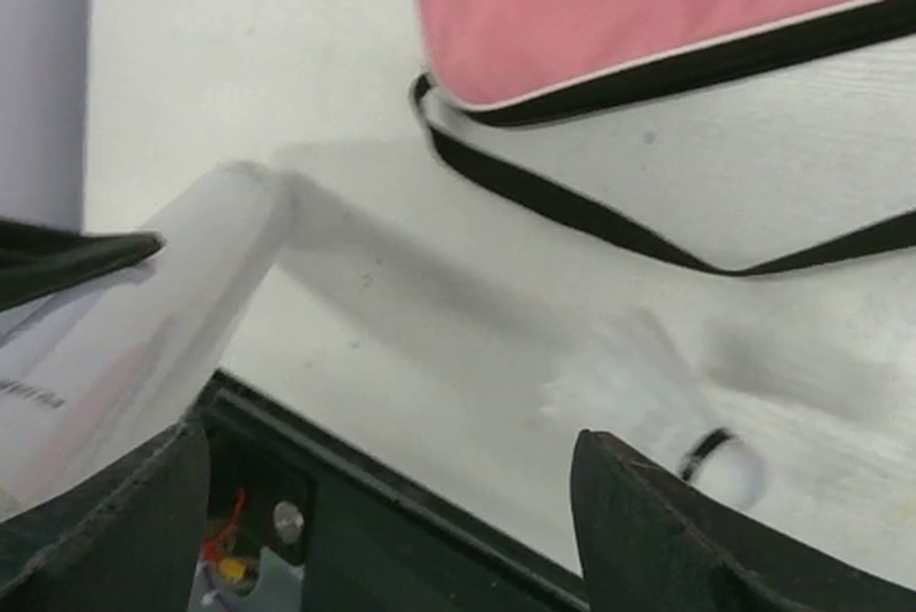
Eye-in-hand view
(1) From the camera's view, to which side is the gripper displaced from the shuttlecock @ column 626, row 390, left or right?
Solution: left
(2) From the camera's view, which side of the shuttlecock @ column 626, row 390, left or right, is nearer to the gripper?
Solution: left
